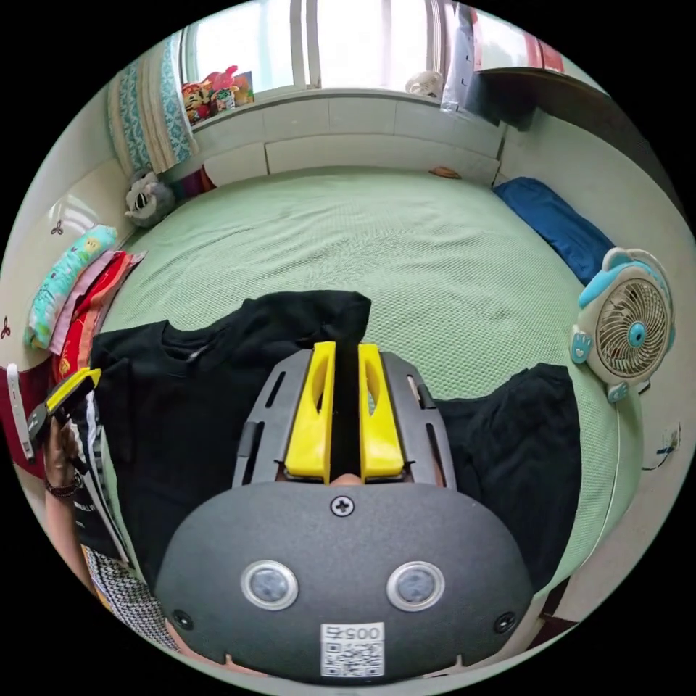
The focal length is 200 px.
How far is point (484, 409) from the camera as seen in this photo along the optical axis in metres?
0.20

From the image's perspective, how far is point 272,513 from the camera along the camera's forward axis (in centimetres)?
4.2

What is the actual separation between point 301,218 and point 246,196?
45.1 centimetres

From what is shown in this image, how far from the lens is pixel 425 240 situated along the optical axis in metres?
0.43

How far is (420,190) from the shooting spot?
629 millimetres

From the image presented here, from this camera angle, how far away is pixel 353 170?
2.553 feet

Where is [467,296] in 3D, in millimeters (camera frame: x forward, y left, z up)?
(337, -222, 107)

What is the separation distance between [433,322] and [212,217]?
0.89 metres

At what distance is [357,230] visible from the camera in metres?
0.46

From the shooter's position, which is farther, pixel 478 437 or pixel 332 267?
pixel 332 267

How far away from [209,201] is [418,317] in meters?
1.15

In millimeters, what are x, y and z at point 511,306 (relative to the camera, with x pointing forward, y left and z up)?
(326, -325, 93)

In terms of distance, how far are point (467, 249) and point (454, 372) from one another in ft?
1.16

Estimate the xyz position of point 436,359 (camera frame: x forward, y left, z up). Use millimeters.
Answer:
(275, -124, -9)

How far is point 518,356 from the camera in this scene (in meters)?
0.27

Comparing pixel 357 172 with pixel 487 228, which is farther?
pixel 357 172

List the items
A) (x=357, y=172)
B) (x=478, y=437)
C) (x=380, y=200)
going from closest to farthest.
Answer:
(x=478, y=437), (x=380, y=200), (x=357, y=172)

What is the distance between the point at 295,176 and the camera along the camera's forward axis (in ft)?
2.51

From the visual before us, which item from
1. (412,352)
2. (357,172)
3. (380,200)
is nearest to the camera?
(412,352)

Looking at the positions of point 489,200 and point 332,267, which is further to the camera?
point 489,200

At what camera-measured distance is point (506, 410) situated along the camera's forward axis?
0.634ft

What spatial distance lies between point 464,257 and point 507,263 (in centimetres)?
13.6

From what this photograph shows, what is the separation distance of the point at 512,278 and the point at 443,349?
0.31 meters
